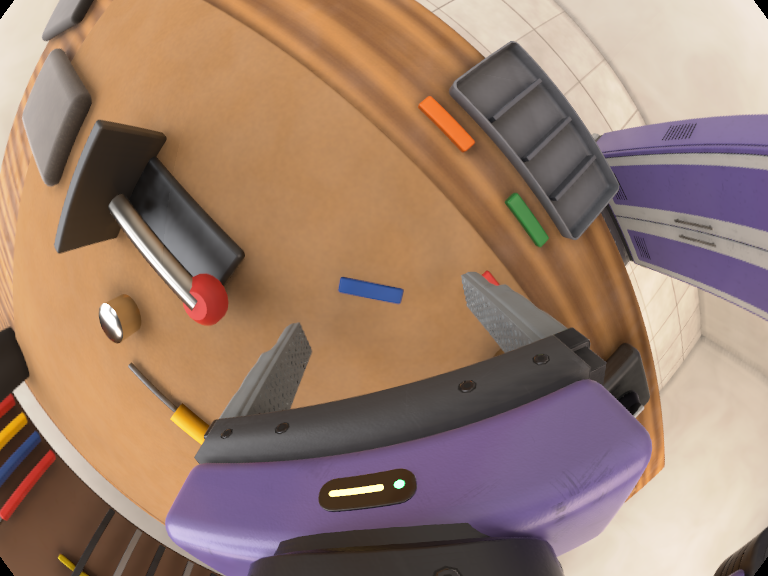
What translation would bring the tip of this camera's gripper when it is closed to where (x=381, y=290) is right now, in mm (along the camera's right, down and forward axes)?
(-2, -16, 31)

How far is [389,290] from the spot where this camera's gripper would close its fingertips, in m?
0.035

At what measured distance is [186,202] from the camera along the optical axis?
18.5cm

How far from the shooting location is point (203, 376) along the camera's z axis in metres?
0.241

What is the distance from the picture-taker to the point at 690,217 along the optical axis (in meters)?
0.401

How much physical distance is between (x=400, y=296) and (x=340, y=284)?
1.85 inches

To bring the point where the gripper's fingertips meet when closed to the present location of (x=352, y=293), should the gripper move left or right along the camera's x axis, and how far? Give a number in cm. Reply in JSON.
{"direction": "left", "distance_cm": 2.4}

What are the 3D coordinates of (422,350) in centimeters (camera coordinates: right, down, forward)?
(3.3, 5.3, 23.5)

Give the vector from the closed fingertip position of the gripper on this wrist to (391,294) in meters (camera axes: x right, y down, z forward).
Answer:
(0.006, -0.013, 0.032)

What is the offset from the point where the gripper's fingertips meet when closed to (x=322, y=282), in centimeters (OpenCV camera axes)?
(-4.7, -2.2, 3.0)

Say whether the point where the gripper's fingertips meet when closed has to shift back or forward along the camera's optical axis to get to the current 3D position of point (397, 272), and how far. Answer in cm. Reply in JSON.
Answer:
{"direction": "forward", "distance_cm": 2.9}

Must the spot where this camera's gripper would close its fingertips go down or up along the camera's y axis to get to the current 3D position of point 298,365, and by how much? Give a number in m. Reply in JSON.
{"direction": "down", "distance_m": 0.029}

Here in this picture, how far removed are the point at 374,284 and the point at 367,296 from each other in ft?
0.036

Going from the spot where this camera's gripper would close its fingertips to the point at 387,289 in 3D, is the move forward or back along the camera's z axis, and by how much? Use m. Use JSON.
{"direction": "forward", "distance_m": 0.031}

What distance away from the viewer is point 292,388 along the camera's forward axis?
143 mm

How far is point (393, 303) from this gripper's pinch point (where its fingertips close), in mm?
38

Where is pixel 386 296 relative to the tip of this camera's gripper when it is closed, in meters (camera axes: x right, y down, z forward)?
(0.002, -0.011, 0.033)

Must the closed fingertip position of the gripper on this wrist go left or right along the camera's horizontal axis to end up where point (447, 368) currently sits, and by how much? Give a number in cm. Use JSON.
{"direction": "right", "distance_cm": 5.7}

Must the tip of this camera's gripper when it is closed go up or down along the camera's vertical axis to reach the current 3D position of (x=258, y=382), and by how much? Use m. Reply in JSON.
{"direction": "down", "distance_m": 0.026}
